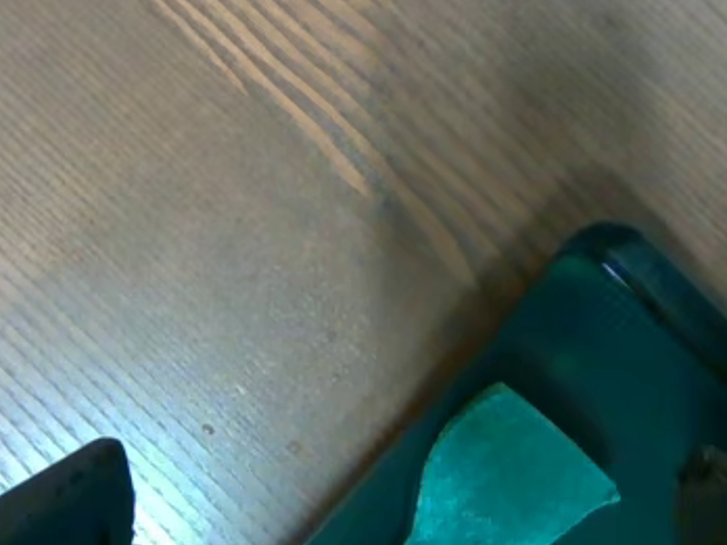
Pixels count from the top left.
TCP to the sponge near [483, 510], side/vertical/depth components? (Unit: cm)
3.1 cm to the right, then 13.7 cm down, then 11.8 cm forward
